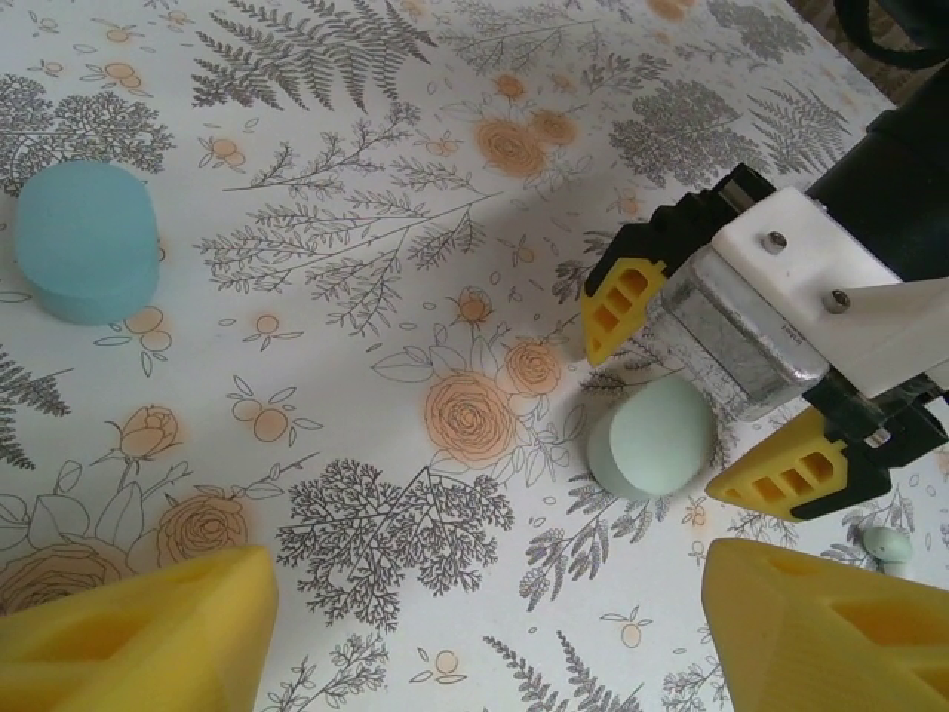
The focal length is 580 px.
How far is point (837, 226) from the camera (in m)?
0.150
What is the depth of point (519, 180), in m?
0.321
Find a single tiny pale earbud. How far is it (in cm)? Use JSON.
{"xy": [888, 548], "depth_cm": 27.1}
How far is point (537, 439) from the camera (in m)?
0.245
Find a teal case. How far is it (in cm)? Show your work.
Location: (89, 242)
Opposite edges: (86, 160), (86, 324)
Size in pixels = 324 − 160 = 164 px
Physical size ≈ 6.0 cm
Depth = focal length × physical size / size in pixels = 580 × 6.0 / 164 = 21.2 cm
